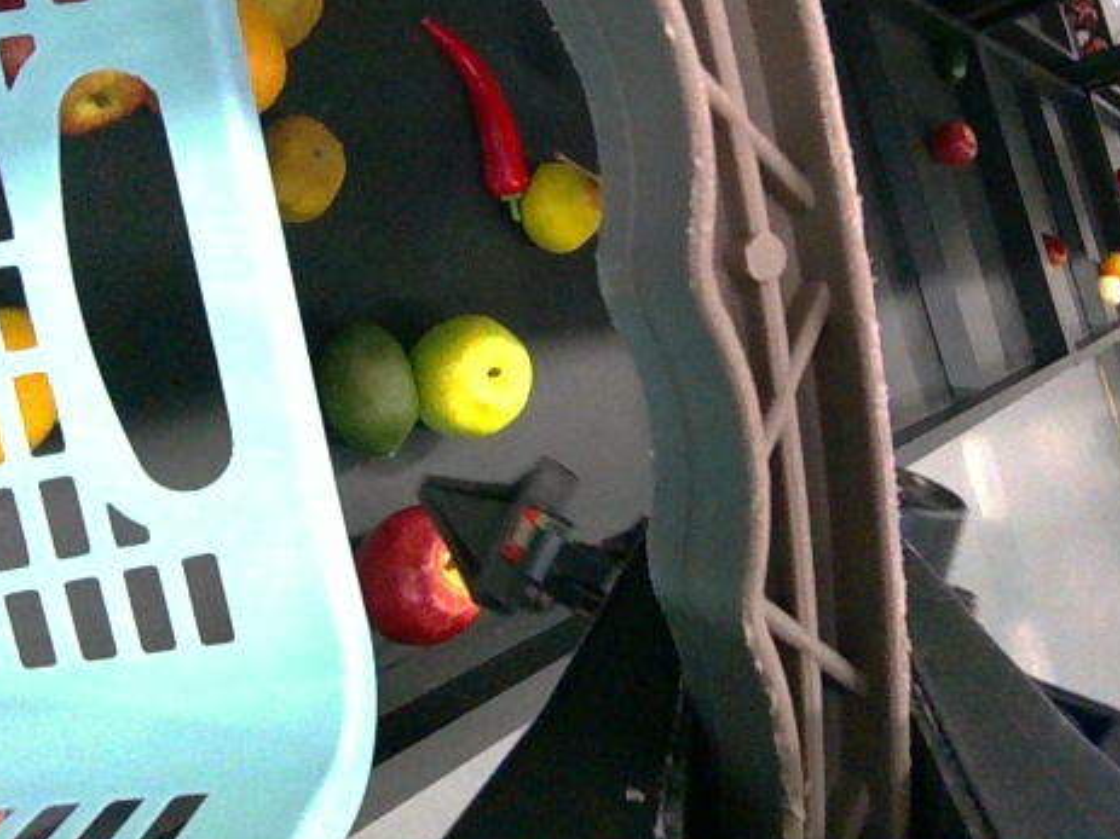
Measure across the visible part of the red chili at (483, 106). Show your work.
Real size ≈ 13.9 cm
Edges: (451, 26), (520, 199)
Size in the image = √((520 − 451)² + (199 − 26)²) = 186 px
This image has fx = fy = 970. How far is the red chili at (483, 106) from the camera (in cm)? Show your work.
Distance from the camera = focal length × real size ÷ size in the image = 970 × 13.9 ÷ 186 = 72.5 cm
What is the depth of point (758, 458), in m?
0.065
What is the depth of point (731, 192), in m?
0.069
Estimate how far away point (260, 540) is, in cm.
24.3
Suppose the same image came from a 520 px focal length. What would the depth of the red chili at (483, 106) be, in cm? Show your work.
Distance from the camera = focal length × real size ÷ size in the image = 520 × 13.9 ÷ 186 = 38.9 cm
